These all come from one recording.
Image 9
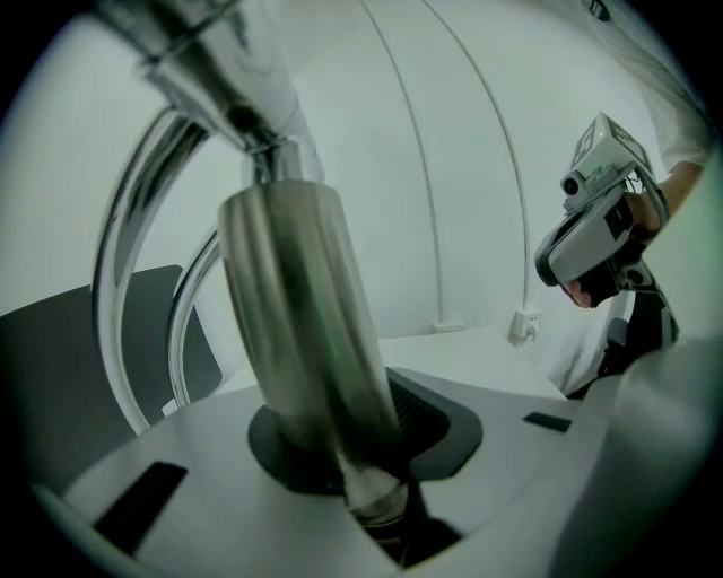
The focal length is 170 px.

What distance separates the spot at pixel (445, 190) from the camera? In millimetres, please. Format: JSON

{"estimate_mm": 399}

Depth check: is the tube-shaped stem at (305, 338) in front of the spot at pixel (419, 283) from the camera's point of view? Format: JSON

{"estimate": true}

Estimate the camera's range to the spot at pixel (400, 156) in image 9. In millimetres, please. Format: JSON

{"estimate_mm": 394}

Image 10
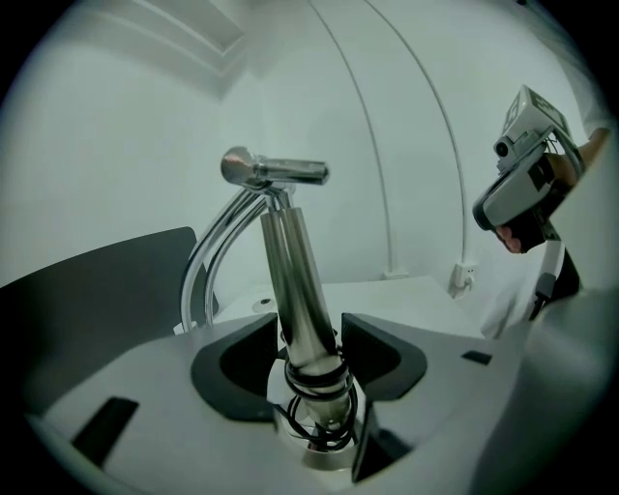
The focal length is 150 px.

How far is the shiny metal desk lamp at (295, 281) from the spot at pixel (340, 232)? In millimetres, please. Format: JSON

{"estimate_mm": 451}

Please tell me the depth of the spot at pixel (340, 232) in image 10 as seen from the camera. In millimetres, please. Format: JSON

{"estimate_mm": 506}

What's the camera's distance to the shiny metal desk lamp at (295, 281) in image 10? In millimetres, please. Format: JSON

{"estimate_mm": 76}

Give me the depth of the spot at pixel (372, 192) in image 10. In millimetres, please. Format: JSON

{"estimate_mm": 445}

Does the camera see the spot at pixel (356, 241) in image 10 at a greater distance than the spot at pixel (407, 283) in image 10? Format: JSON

{"estimate": true}

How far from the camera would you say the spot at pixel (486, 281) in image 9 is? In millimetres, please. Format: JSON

{"estimate_mm": 437}

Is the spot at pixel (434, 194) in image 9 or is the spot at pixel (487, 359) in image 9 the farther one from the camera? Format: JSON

{"estimate": "spot at pixel (434, 194) in image 9"}

